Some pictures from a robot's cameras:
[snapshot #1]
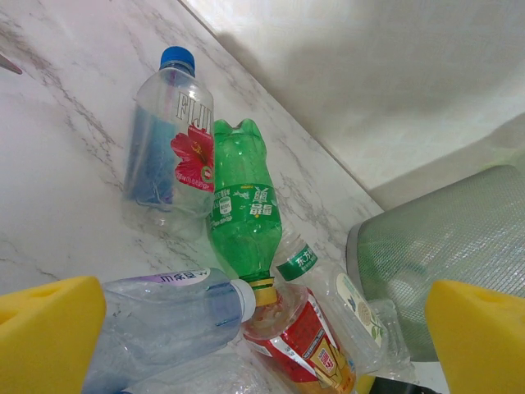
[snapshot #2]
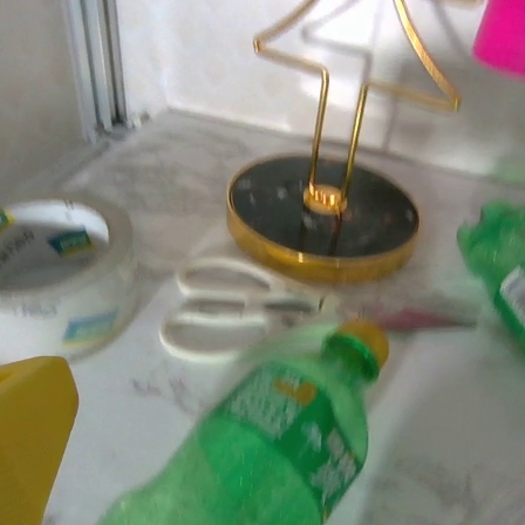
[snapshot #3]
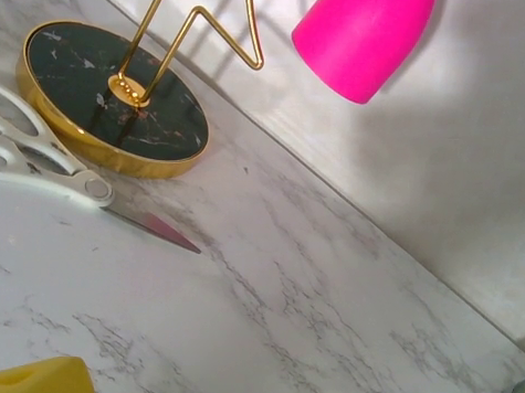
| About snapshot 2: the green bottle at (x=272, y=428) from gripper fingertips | 0.077 meters |
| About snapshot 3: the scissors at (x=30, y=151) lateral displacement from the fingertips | left: 0.186 meters |
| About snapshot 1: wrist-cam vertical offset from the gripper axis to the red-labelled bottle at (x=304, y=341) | down: 0.141 meters |
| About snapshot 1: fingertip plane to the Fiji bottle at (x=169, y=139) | 0.143 meters |
